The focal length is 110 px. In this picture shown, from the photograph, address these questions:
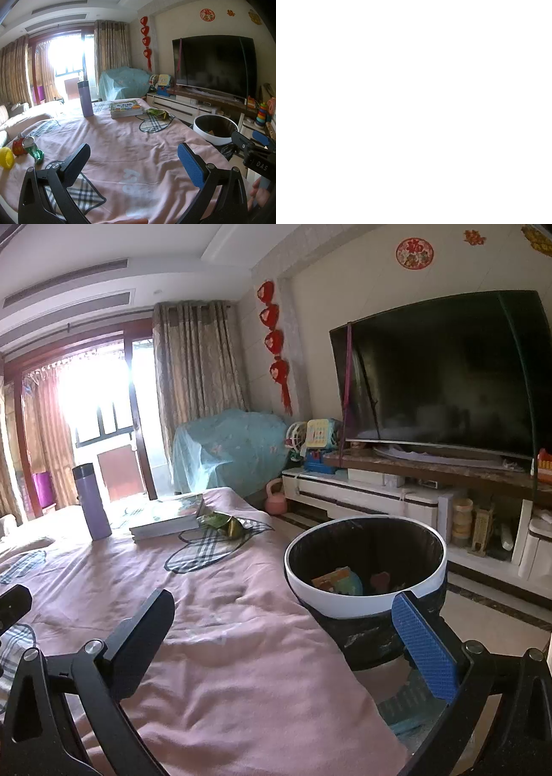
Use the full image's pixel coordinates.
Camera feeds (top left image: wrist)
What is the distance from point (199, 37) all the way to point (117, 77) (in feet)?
5.141

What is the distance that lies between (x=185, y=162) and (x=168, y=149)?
201 mm

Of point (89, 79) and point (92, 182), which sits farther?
point (89, 79)

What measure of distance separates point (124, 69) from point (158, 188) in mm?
2319

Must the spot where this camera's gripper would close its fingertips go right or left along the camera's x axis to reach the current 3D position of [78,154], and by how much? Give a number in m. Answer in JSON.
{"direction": "left", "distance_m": 0.048}

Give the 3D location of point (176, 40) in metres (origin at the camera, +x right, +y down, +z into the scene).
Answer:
(0.630, -1.045, 1.168)

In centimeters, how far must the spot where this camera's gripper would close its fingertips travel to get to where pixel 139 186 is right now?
11.7

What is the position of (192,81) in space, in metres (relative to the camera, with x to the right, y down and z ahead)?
(0.812, -0.428, 1.248)

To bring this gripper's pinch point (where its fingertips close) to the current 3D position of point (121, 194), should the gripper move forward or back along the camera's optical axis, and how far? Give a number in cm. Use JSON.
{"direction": "forward", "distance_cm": 2.5}

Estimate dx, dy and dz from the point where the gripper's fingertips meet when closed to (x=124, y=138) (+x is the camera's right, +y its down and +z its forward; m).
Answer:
(-0.027, 0.048, 0.209)

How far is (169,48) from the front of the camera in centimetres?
150.6

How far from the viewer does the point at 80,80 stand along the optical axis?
3.330 meters

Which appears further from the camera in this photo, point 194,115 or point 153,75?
point 153,75

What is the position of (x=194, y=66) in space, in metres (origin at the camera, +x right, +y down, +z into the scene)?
(0.812, -0.615, 1.141)

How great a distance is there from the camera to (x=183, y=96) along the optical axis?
47.96 inches

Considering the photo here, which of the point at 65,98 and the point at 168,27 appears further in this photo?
the point at 65,98

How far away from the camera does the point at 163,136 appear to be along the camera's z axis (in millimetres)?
332

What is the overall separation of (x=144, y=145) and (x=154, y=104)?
1.499m

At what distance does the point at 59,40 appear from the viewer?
6.167 ft

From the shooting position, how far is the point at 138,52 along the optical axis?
7.420ft

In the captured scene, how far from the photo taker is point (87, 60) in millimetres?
2205

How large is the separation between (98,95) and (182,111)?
196.2 centimetres

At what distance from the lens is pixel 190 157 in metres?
0.076

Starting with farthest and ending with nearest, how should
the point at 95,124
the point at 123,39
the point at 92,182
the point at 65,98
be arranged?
the point at 65,98
the point at 123,39
the point at 95,124
the point at 92,182

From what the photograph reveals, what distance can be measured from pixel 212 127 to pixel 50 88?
407.5 centimetres

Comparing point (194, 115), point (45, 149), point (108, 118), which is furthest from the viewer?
point (194, 115)

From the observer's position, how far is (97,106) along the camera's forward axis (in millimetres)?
690
